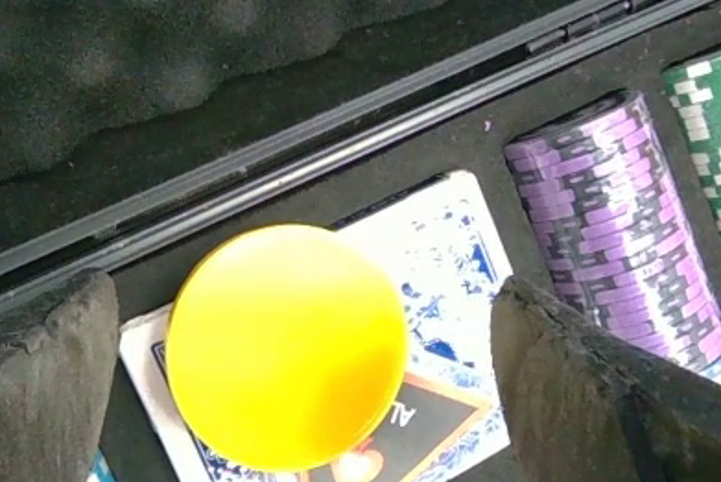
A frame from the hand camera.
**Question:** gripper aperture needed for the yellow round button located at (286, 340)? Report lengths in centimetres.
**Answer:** ~4.9 cm

